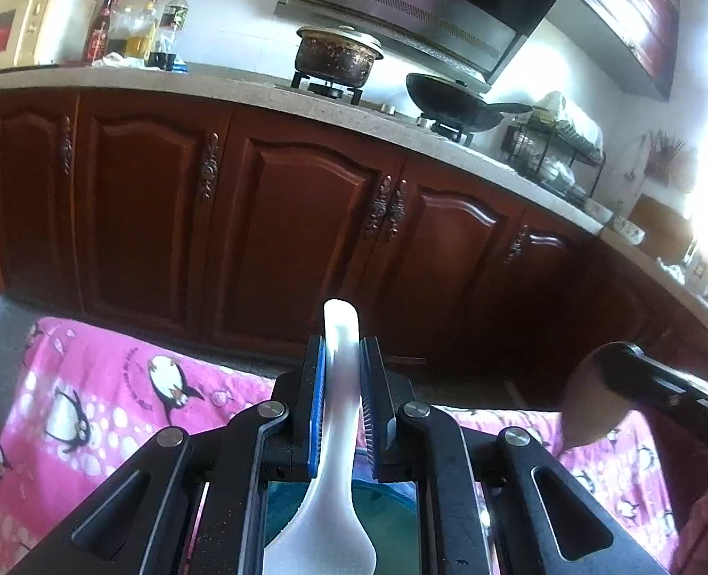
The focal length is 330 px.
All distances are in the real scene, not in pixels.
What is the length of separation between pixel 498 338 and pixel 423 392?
1.082 feet

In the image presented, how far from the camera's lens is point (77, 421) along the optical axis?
0.174 meters

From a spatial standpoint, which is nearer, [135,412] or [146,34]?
[135,412]

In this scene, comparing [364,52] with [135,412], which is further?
[364,52]

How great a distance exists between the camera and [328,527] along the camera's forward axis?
96 mm

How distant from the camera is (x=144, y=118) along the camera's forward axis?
530mm

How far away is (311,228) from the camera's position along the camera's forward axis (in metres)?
0.755

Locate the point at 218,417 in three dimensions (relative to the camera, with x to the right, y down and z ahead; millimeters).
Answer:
(-107, 106, 234)

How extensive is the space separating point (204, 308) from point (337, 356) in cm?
81.6

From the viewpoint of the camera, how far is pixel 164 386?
0.748 ft

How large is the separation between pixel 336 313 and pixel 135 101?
0.715m

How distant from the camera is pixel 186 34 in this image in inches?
31.72

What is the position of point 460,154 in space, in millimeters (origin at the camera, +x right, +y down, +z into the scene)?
(250, -307, 692)

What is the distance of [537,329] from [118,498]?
4.304ft

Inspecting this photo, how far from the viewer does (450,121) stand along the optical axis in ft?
2.841

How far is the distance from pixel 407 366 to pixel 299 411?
3.441 feet

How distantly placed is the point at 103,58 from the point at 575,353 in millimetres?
1666

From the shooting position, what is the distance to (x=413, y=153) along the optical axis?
2.261 feet

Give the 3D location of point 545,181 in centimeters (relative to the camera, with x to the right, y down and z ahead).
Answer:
(79.9, -42.5, 113.9)

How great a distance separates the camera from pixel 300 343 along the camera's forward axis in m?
0.954

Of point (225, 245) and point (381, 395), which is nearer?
point (381, 395)

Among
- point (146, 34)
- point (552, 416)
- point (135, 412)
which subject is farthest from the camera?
point (146, 34)

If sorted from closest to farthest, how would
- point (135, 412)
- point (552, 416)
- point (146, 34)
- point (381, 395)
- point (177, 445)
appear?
point (177, 445)
point (381, 395)
point (135, 412)
point (552, 416)
point (146, 34)
